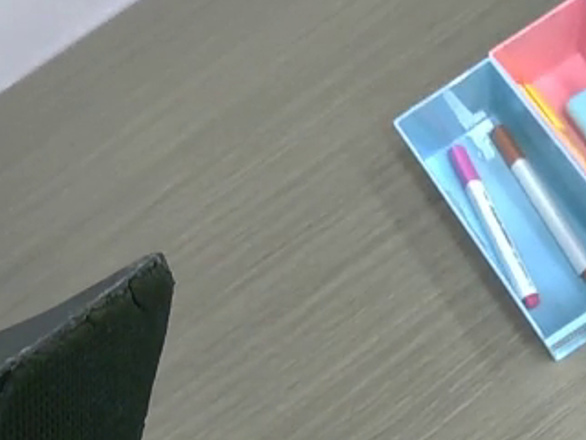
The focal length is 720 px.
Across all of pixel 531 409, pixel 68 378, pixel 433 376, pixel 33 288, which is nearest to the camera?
pixel 68 378

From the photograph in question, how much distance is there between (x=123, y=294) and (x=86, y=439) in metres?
0.025

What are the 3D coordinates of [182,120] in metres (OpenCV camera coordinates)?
(-0.085, -0.079, 0.584)

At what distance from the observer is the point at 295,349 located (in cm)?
49.0

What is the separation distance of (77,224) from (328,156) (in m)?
0.202

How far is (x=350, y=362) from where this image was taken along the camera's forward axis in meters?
0.474

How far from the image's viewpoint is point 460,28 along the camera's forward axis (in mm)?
526

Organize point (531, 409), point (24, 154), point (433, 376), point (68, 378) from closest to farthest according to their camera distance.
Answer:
point (68, 378) < point (531, 409) < point (433, 376) < point (24, 154)

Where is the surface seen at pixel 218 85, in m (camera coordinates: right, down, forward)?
(-0.057, -0.107, 0.583)

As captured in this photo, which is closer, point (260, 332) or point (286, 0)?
point (260, 332)

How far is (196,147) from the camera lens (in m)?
0.570

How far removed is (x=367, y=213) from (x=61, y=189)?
25.1cm

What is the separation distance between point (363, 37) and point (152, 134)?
18.3cm

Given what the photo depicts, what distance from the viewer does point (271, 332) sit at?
50.0cm

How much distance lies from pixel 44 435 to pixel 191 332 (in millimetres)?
421

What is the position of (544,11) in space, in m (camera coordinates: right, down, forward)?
(0.186, -0.155, 0.506)

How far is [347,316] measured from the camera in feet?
1.590

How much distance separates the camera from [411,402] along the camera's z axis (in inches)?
17.81

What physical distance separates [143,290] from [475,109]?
1.217ft

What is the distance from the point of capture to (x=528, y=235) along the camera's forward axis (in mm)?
456

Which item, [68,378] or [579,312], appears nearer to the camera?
[68,378]

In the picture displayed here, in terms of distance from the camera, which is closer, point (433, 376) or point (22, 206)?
point (433, 376)

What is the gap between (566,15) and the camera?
0.433m
